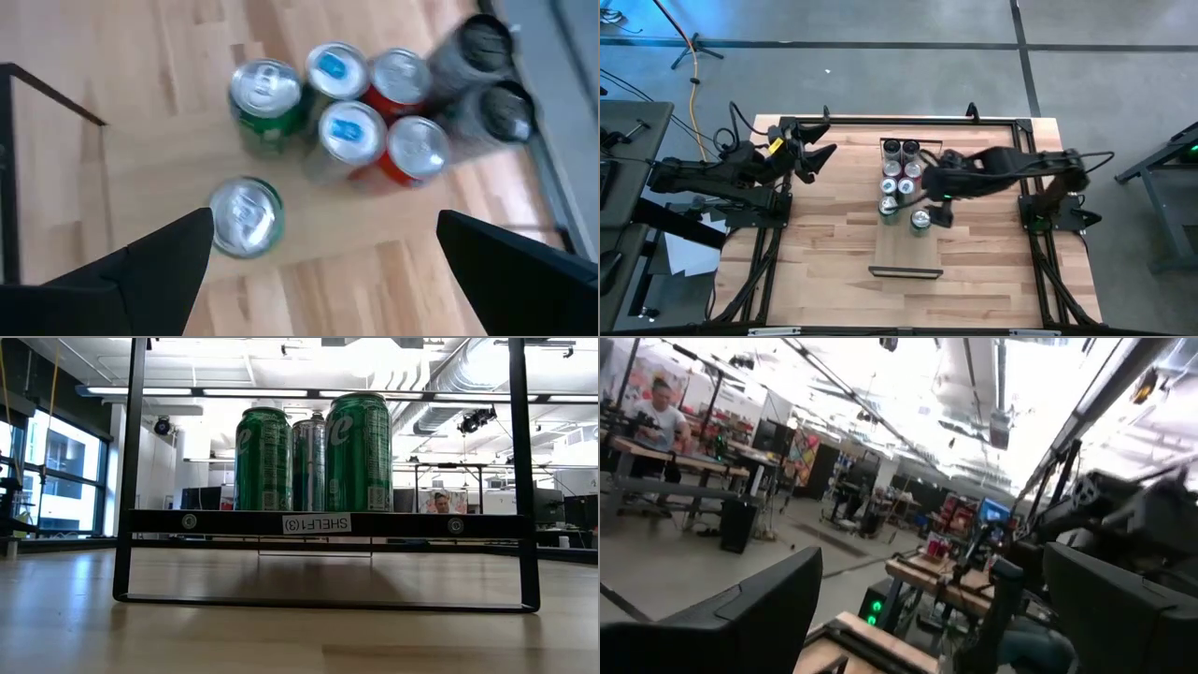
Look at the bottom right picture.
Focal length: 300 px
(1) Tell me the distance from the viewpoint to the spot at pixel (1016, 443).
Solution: Around 5.09 m.
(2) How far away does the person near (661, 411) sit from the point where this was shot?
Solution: 2.97 m.
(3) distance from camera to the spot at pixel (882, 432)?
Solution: The depth is 5.69 m.
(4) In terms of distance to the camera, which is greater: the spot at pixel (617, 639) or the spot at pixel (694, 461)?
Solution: Looks like the spot at pixel (694, 461).
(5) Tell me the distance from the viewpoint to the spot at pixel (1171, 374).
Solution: 2.67 m or so.
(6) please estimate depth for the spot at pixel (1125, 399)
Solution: About 3.02 m from the camera.
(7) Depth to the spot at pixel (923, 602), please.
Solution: It's 3.00 m away.
